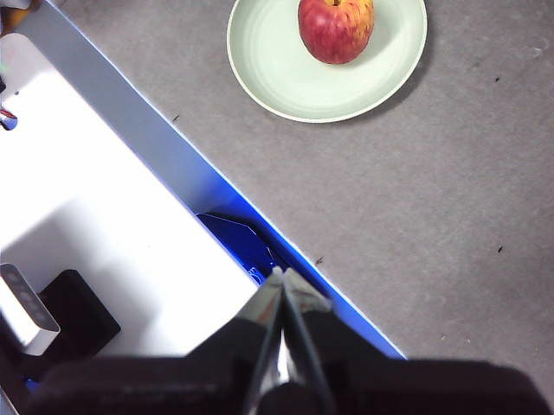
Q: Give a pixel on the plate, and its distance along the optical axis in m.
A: (x=278, y=73), 0.420 m
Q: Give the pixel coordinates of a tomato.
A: No tomato in this image.
